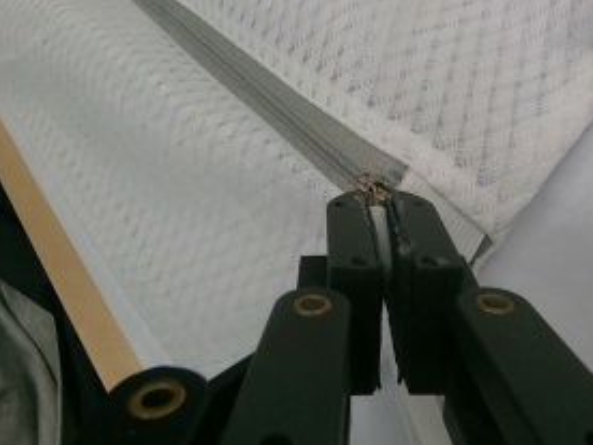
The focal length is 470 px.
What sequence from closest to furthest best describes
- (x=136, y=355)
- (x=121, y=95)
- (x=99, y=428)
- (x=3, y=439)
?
(x=99, y=428)
(x=136, y=355)
(x=121, y=95)
(x=3, y=439)

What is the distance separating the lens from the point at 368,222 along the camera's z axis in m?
0.094

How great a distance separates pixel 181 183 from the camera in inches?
6.82

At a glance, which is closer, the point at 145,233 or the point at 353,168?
the point at 353,168

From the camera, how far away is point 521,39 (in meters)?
0.126

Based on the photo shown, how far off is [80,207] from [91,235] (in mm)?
16

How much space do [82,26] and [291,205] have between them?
16.2 centimetres

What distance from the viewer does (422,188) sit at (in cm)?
11.2

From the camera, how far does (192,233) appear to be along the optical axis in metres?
0.166

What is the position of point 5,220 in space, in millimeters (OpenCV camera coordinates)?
(-172, -1, 298)

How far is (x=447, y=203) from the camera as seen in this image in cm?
10.6

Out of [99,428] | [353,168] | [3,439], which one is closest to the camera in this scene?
[99,428]

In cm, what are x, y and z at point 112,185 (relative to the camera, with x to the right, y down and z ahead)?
(-7.3, -1.5, 19.6)

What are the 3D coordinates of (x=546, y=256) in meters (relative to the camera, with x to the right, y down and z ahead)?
(0.061, 0.008, 0.108)

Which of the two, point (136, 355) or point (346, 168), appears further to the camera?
point (136, 355)

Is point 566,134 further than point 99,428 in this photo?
Yes

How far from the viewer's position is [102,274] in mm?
188

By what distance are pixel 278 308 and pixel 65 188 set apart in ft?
0.570

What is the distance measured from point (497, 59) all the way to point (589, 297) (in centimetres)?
7.1

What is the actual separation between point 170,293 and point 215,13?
0.110 metres

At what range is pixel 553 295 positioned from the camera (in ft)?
0.345

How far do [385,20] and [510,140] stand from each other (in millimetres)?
61

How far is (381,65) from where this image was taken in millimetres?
145
